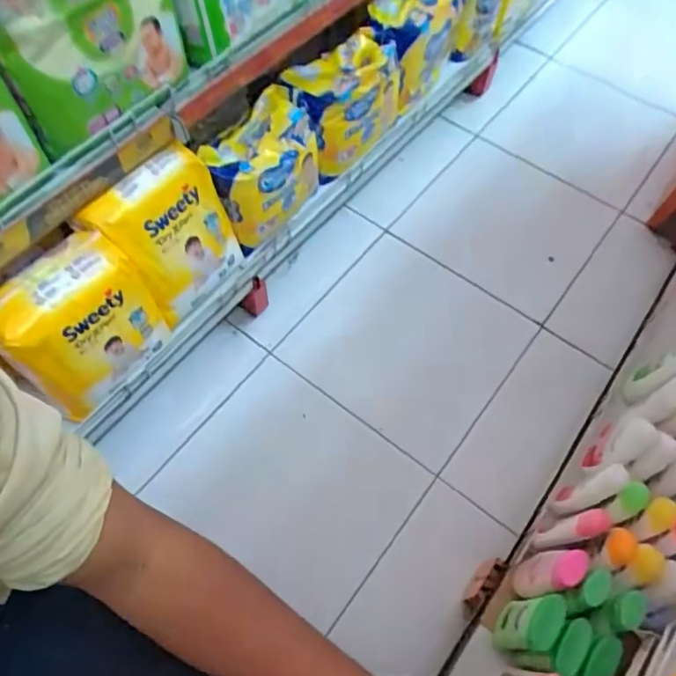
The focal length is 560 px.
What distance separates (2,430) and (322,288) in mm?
903

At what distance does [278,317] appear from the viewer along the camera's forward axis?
3.685 ft

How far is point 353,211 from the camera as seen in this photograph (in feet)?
4.090

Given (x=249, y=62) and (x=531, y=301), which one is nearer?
(x=249, y=62)

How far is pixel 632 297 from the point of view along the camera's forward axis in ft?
4.280

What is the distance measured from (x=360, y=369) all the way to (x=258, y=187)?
16.33 inches

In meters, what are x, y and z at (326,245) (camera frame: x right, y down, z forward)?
(-0.023, -0.196, 1.184)

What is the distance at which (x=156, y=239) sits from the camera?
816mm

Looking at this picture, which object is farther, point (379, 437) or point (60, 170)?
point (379, 437)

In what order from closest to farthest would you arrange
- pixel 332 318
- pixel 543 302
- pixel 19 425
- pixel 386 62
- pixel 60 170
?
pixel 19 425 → pixel 60 170 → pixel 386 62 → pixel 332 318 → pixel 543 302

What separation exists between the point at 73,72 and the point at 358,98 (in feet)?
1.640

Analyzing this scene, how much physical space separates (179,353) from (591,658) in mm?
731

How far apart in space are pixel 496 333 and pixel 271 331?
457 mm

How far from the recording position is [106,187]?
747mm

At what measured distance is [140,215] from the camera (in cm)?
78.5

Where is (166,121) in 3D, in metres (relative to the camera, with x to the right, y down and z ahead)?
(-0.233, -0.294, 0.763)

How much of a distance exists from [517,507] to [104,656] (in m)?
0.745

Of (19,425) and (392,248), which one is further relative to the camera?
(392,248)

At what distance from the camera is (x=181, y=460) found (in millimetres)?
967

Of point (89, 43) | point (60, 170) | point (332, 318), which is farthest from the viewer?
point (332, 318)

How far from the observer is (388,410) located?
1085mm

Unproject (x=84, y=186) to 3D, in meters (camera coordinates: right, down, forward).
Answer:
(-0.328, -0.197, 0.727)

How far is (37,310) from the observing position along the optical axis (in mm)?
705
